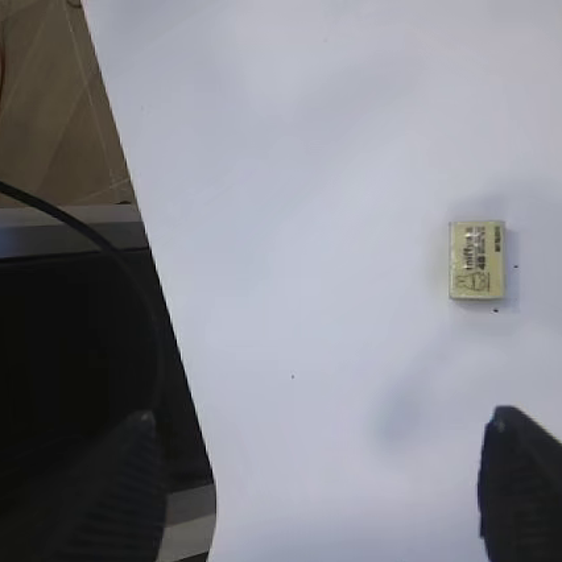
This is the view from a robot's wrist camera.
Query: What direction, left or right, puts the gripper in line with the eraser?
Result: right
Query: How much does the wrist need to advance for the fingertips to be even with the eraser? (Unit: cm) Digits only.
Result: 14.2
